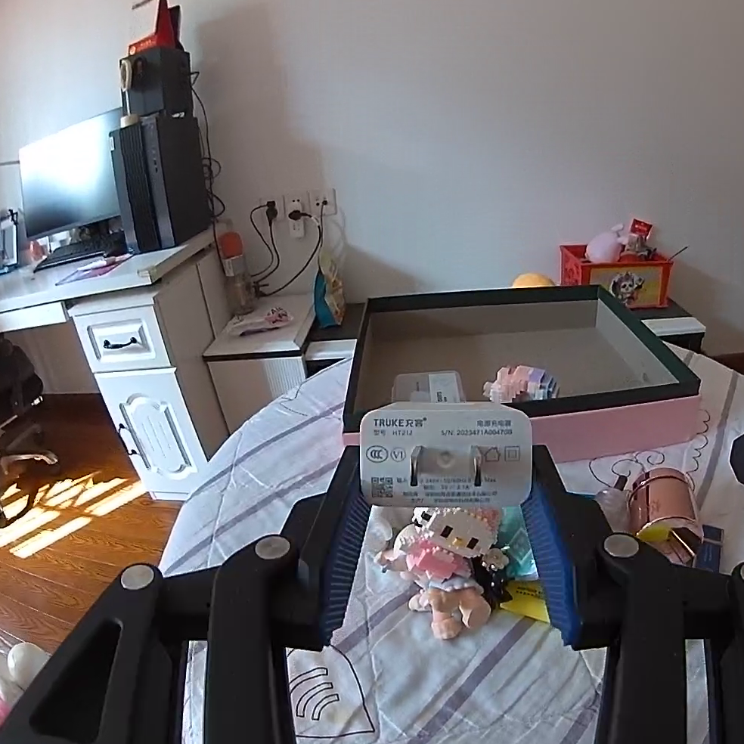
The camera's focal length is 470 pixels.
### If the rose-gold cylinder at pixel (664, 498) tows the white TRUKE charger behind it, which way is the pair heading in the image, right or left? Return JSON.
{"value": "right"}

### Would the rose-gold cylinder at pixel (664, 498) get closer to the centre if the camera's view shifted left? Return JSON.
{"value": "no"}

